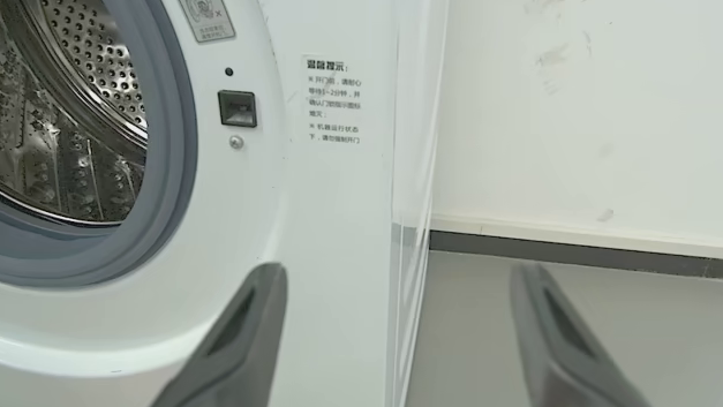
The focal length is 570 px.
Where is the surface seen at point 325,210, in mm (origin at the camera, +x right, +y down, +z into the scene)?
(-23, 4, 366)

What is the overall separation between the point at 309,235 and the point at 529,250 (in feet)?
2.463

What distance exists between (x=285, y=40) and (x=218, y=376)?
0.261 metres

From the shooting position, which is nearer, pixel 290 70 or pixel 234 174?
pixel 290 70

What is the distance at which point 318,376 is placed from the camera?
444mm

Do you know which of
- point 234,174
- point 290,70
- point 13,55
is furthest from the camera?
point 13,55

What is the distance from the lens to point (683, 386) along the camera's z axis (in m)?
0.775

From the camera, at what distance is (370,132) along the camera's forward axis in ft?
1.094

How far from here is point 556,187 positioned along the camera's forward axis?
0.977 meters

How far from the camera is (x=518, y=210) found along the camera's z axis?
1.017 m

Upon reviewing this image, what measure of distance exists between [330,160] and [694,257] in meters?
0.880

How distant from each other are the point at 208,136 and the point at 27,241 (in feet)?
0.808

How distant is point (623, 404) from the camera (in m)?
0.077

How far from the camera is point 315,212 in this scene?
0.368 m

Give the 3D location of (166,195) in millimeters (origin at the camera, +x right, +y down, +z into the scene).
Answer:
(-136, -6, 406)

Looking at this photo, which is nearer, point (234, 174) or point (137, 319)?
point (234, 174)

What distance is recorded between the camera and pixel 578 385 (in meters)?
0.082

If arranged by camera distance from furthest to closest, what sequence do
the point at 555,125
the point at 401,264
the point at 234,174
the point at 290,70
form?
the point at 555,125, the point at 401,264, the point at 234,174, the point at 290,70

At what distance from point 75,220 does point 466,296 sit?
628 millimetres

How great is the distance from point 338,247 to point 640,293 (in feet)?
2.557

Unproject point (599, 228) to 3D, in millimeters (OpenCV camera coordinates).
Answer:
(421, 44, 994)

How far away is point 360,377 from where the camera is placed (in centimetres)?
43.8

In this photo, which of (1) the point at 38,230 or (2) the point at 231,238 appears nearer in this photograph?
(2) the point at 231,238
